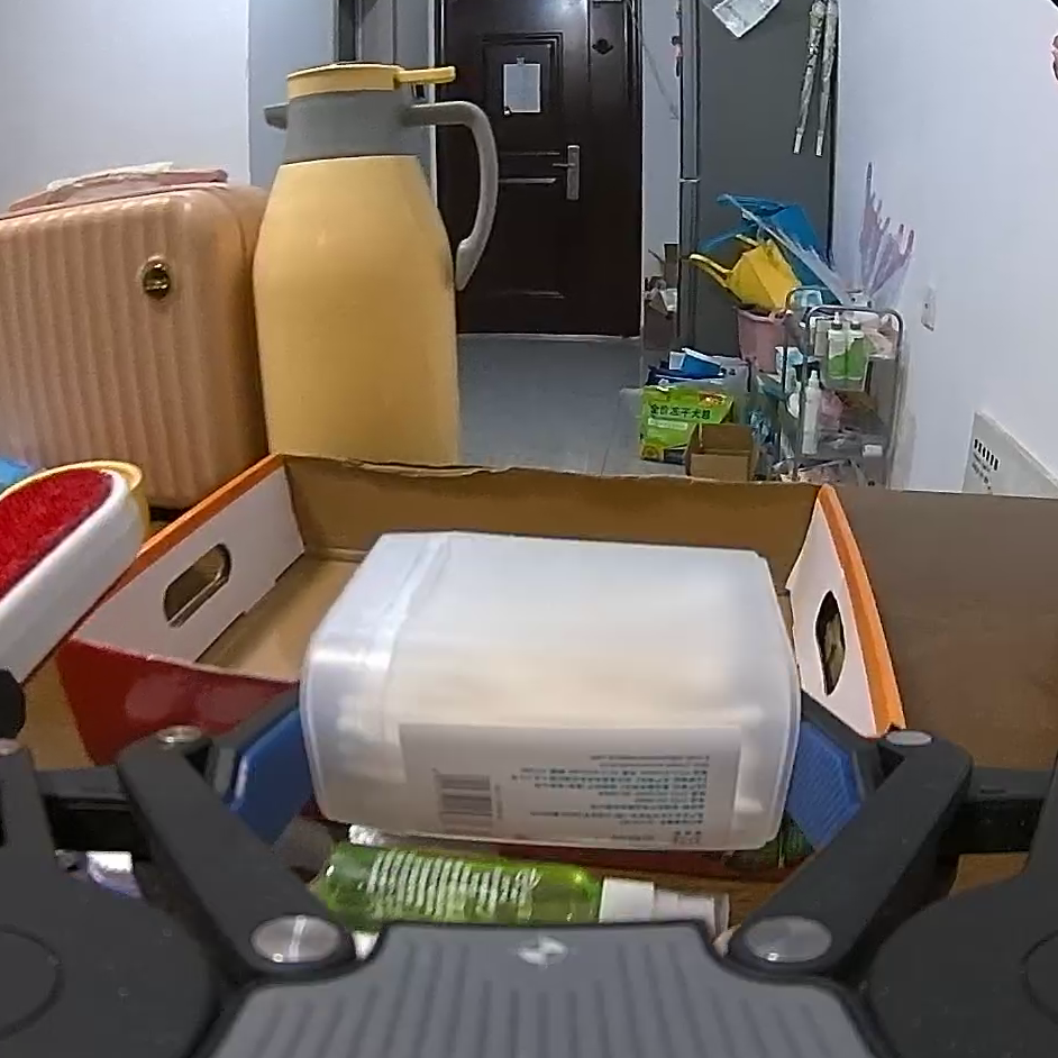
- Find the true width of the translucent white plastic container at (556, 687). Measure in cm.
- Approximately 7.4 centimeters.
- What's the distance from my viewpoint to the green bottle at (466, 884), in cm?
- Estimated at 23.9 centimeters.
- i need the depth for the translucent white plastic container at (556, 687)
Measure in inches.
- Looks like 4.7 inches.
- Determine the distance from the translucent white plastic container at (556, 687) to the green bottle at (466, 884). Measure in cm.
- They're about 15.3 centimeters apart.
